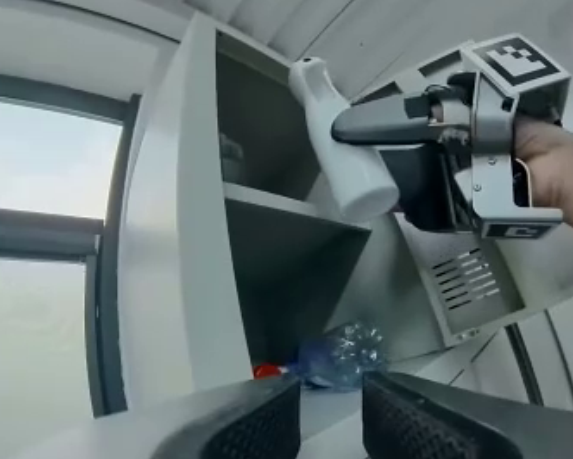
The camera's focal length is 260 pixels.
**Question:** Which has the larger distance to the camera, pixel 254,128 or pixel 475,294? Reply in plain English.
**Answer:** Depth comparison of pixel 254,128 and pixel 475,294: the farther is pixel 254,128.

**Question:** What's the distance from my viewpoint to pixel 251,254? [cm] Reply in plain English.
**Answer:** The range from the camera to pixel 251,254 is 38 cm.

**Question:** Compute the depth of pixel 195,109 in camera coordinates. [cm] Reply in plain English.
**Answer:** Along the camera's viewing axis, pixel 195,109 is 20 cm out.

**Question:** i need the depth for pixel 456,351
[cm] Reply in plain English.
**Answer:** The distance between the lens and pixel 456,351 is 25 cm.

**Question:** Give me the depth of pixel 335,261. [cm] Reply in plain English.
**Answer:** The distance between the camera and pixel 335,261 comes out to 43 cm.

**Question:** distance from camera to pixel 216,130? [cm] Reply in plain English.
**Answer:** The scene depth at pixel 216,130 is 20 cm.

